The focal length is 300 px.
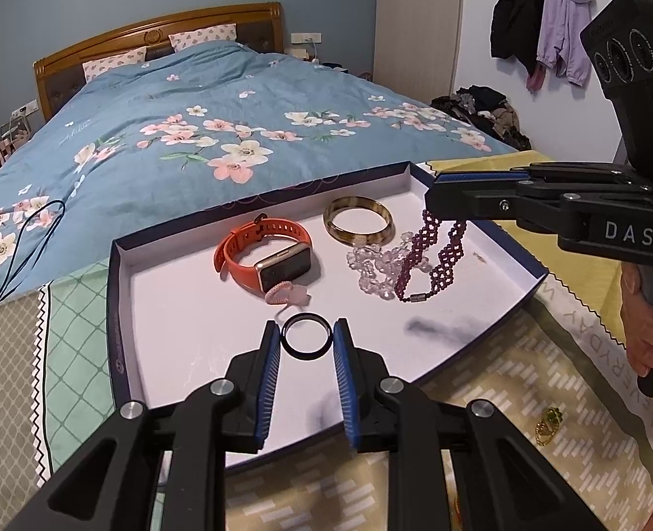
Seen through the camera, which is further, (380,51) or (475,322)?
(380,51)

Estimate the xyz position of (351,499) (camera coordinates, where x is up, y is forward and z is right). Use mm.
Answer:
(-119, 120, 15)

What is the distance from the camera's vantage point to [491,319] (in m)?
0.201

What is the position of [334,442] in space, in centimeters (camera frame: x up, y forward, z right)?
(-9.5, 14.2, 0.6)

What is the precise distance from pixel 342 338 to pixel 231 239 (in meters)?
0.145

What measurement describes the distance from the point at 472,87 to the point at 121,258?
6.275ft

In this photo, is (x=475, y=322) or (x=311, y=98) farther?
(x=311, y=98)

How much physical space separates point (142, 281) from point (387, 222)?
217mm

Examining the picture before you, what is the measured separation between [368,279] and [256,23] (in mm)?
2164

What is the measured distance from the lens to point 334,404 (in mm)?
157

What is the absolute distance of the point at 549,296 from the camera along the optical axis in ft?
0.714

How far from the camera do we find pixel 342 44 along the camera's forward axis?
200.8cm

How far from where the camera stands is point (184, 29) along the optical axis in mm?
1345

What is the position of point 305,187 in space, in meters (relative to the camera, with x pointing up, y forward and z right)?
(0.069, 0.263, -0.018)

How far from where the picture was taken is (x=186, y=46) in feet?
4.388

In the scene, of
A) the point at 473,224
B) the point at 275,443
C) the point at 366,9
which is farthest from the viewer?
the point at 366,9

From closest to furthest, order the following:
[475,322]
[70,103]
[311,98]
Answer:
[475,322] → [311,98] → [70,103]

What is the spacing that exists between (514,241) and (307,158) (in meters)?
0.384

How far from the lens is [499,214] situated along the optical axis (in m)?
0.115

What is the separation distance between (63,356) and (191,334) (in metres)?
0.110

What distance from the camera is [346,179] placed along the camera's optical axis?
0.920ft

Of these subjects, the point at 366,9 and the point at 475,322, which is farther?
the point at 366,9

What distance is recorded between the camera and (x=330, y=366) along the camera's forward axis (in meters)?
0.175
